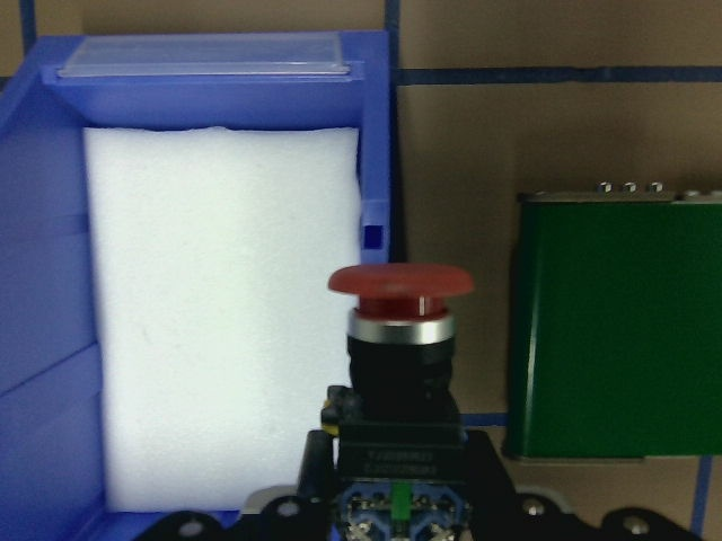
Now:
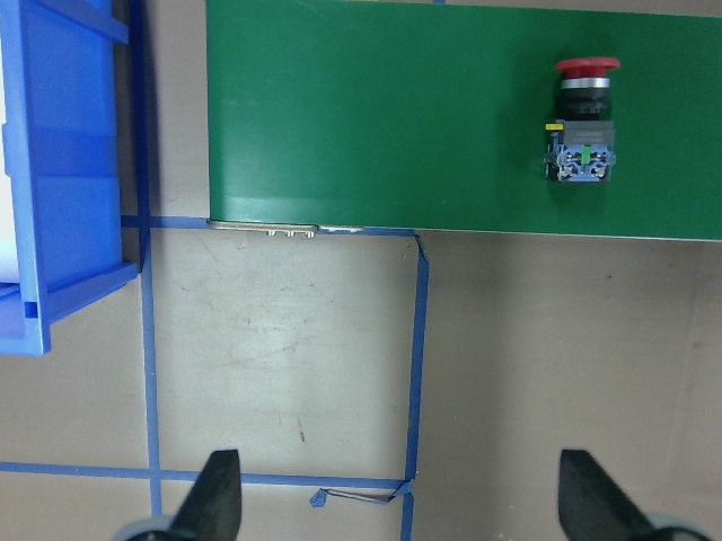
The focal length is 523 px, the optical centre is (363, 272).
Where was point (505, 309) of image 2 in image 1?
out of view
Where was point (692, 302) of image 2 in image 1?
out of view
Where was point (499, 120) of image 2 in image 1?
out of view
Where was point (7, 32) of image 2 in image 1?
hidden
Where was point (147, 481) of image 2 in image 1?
out of view
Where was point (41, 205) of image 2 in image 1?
hidden
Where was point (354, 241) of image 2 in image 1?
hidden
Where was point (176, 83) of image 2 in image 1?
hidden
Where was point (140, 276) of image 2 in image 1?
hidden
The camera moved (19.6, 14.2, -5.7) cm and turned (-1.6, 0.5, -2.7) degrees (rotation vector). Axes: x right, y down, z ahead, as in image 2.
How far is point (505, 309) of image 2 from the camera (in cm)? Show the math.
Same point in image 1: out of view, so can't triangulate
Depth by eye ≈ 45.9 cm
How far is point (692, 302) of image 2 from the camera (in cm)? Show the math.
Same point in image 1: out of view, so can't triangulate
Depth by eye ≈ 45.7 cm
